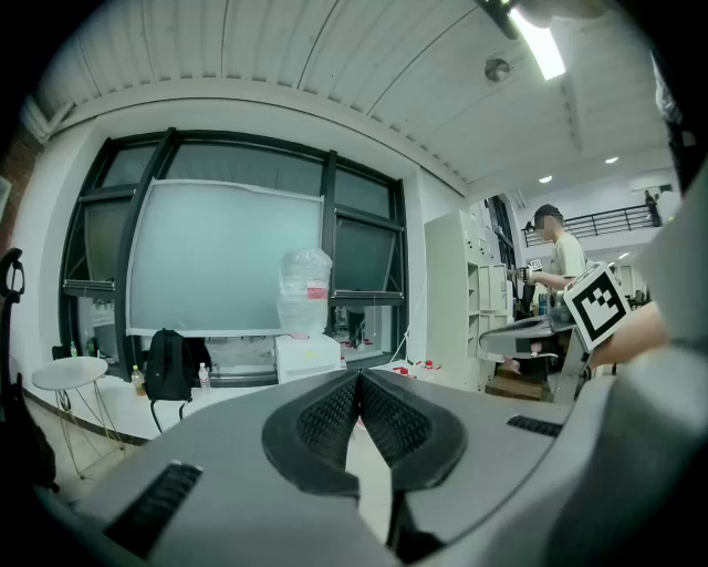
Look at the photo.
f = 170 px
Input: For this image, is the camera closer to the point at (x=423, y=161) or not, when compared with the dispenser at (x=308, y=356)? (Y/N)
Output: N
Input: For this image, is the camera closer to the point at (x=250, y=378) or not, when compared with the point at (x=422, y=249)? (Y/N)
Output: Y
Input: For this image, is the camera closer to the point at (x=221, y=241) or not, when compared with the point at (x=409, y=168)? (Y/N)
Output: Y
